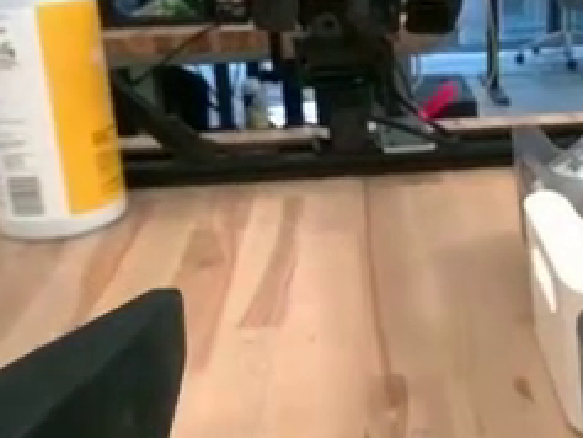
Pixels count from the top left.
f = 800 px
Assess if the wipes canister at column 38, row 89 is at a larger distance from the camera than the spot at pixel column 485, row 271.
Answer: Yes.
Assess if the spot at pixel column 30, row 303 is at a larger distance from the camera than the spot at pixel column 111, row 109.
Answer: No.
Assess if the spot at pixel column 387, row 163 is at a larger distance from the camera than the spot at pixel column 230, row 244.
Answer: Yes.
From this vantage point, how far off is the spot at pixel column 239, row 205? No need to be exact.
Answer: The z-distance from the camera to the spot at pixel column 239, row 205 is 72 cm.
